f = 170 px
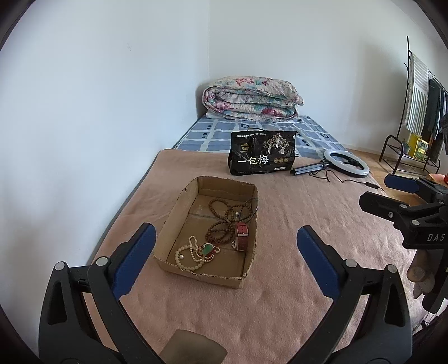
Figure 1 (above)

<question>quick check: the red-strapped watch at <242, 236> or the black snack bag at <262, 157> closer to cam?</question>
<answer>the red-strapped watch</answer>
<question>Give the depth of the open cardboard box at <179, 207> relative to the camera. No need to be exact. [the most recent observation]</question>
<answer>0.38m</answer>
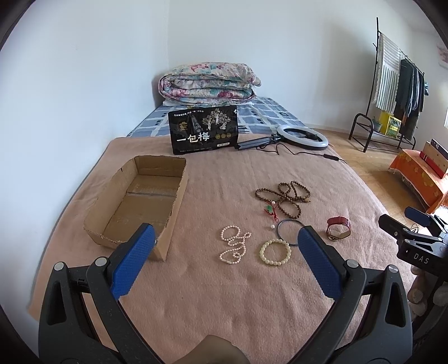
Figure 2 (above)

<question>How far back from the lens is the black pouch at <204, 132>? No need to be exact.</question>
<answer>0.57m</answer>
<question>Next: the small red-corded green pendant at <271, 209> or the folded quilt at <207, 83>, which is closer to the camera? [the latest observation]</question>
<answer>the small red-corded green pendant</answer>
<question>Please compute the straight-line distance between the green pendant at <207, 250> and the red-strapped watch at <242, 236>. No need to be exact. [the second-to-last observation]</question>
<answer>0.08m</answer>
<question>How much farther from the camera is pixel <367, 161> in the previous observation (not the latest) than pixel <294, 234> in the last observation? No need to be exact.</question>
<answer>1.10m</answer>
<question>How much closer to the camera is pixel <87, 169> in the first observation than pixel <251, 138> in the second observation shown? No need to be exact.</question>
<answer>0.37m</answer>
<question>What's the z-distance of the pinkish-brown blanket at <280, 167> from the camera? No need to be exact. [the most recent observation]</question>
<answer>0.52m</answer>
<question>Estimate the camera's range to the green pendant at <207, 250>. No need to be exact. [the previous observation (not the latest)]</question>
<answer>0.32m</answer>
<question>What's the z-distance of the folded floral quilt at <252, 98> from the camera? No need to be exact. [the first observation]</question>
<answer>1.13m</answer>
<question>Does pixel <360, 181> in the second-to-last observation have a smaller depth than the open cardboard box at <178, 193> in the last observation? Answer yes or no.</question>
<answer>no</answer>
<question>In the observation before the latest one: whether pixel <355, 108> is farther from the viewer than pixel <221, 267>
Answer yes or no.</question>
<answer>yes</answer>
